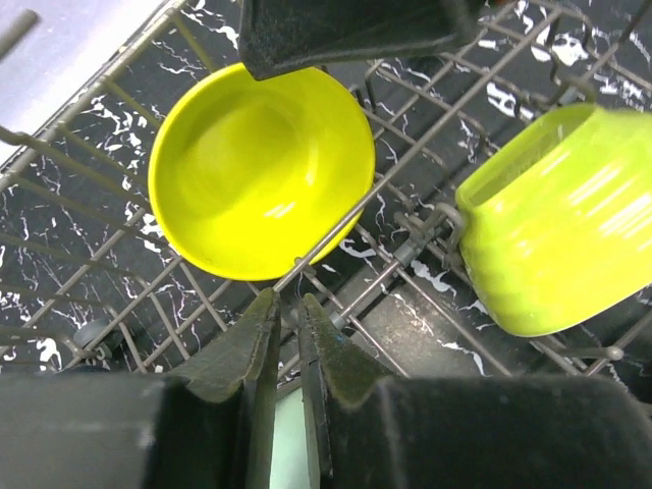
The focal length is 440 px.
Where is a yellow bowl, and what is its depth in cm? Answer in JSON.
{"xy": [262, 158], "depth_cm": 23.7}
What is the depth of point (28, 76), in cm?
39.2
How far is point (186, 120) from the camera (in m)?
0.197
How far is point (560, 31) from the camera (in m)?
0.306
